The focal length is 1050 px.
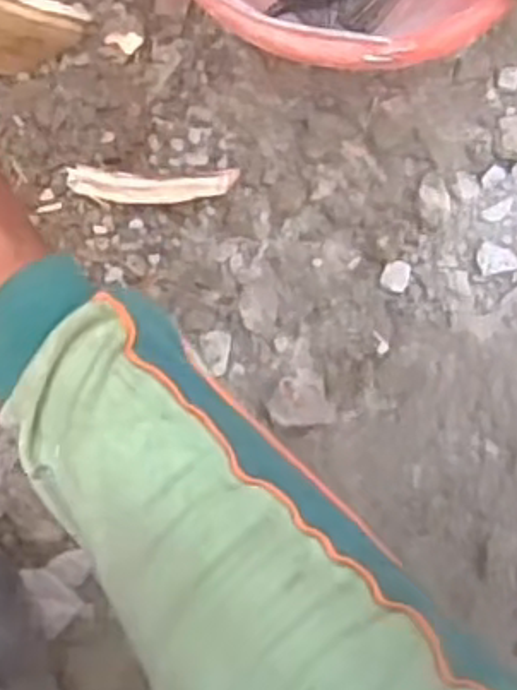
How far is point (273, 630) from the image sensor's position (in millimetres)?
361

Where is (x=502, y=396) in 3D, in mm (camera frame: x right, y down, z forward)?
(163, 34, 705)

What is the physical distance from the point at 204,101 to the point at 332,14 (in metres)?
0.109

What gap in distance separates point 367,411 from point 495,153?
200 mm

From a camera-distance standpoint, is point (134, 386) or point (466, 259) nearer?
point (134, 386)

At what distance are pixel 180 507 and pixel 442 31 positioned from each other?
1.111ft

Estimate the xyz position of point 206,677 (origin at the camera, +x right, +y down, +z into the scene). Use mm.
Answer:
(-17, 112, 373)

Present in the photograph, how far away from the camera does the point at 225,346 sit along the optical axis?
0.725 metres

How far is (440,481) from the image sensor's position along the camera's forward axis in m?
0.706

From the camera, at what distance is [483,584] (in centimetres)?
70.0

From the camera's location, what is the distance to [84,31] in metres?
0.708

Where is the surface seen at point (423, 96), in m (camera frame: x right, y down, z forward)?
(0.117, -0.175, 0.727)

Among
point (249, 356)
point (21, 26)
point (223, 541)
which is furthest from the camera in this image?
point (249, 356)

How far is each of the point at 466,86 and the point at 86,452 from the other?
45.3 centimetres

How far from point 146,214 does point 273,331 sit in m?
0.119

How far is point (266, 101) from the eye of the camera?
28.74 inches

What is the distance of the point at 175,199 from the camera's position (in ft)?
2.336

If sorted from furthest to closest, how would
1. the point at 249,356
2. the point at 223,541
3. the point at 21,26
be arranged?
the point at 249,356
the point at 21,26
the point at 223,541

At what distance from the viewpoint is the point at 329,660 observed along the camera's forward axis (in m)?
0.356

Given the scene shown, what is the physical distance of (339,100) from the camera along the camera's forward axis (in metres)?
0.725

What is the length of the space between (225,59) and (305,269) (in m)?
0.161

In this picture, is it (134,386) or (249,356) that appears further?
(249,356)

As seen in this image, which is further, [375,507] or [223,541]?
[375,507]
